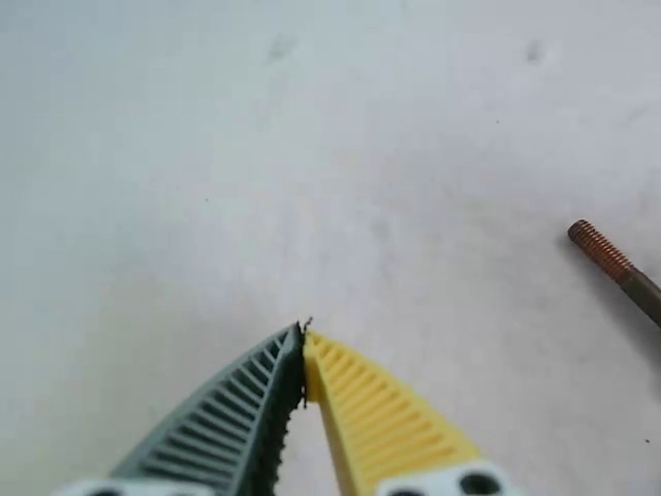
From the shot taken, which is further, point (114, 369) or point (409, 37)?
point (409, 37)

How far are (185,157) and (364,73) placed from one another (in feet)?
0.35

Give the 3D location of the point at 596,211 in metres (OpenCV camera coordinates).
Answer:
(0.111, -0.016, 0.196)

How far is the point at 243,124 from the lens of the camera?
0.840 feet

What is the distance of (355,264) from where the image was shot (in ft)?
0.68

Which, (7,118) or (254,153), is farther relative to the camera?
(7,118)

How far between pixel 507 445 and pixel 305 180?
0.14 meters

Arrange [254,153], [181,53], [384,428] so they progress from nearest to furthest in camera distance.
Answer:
1. [384,428]
2. [254,153]
3. [181,53]

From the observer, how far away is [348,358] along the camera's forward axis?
115 millimetres

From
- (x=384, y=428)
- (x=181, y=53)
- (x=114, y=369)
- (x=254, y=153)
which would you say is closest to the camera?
(x=384, y=428)

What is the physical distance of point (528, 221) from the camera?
0.20 meters

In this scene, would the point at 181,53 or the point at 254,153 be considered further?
the point at 181,53

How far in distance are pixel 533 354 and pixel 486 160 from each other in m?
0.09

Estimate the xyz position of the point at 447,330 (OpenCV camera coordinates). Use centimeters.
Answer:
(4.6, 3.2, 18.6)

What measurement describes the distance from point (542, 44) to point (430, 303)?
0.497 ft

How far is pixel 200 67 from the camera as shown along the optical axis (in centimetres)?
28.2

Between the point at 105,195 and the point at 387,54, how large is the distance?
6.75 inches

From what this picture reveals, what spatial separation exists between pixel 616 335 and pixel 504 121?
0.11 metres

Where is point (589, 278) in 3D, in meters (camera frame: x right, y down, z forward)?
(0.102, 0.011, 0.185)

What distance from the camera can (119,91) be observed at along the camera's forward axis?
28.7 centimetres

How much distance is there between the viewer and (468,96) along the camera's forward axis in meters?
0.23

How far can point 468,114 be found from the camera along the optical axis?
23.1 cm

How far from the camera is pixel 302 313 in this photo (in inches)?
7.89
